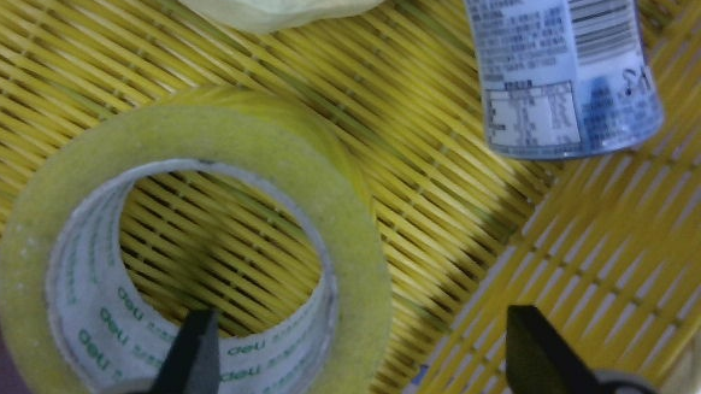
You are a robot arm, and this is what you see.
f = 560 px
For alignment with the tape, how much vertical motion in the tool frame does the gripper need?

Just 0.2 cm down.

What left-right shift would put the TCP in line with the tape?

Approximately 8.1 cm to the left.

